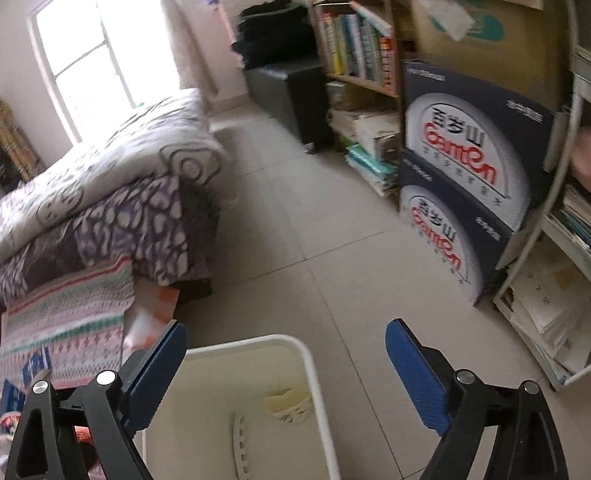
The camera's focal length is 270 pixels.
What is the distance between the camera and the spot at (65, 185)? Round it.
The distance from the camera to the spot at (65, 185) is 20 inches.
closer one? the spot at (278, 434) / the spot at (159, 68)
Comparing the spot at (278, 434) with the spot at (159, 68), the nearer to the camera is the spot at (278, 434).
Which sits closer to the camera, the spot at (200, 339) or the spot at (423, 396), in this frame?
Out of the spot at (200, 339) and the spot at (423, 396), closest to the camera is the spot at (423, 396).
Range to the spot at (182, 434)? Round it.
The camera is separated from the spot at (182, 434) by 11 inches.
How far into the scene is the spot at (425, 76), counting from the camera? Round it.
In camera coordinates, the spot at (425, 76) has a depth of 17 inches.
Could you work out the distance between the spot at (423, 396) and the spot at (159, 68)? Round it.
From the spot at (423, 396) to the spot at (159, 68) it is 106 inches.
Quick check: how far is the spot at (182, 434) from the spot at (278, 434)? Round it.
Between the spot at (182, 434) and the spot at (278, 434), the distance is 8 inches.
